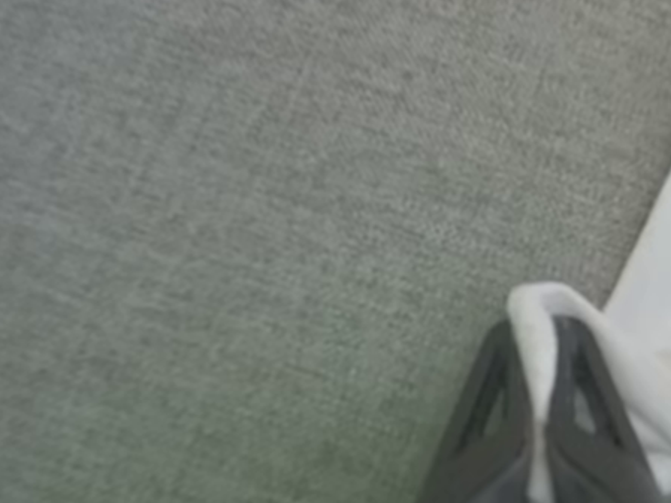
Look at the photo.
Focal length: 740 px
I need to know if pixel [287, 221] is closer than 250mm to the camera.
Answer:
Yes.
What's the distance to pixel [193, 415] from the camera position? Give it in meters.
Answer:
Approx. 0.10m.
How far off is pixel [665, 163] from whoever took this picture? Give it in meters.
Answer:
Approx. 0.11m.
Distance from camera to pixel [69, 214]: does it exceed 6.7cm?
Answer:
Yes.
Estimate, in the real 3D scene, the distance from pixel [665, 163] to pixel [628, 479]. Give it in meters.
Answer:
Approx. 0.06m.
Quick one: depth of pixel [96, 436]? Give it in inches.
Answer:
Approx. 4in.
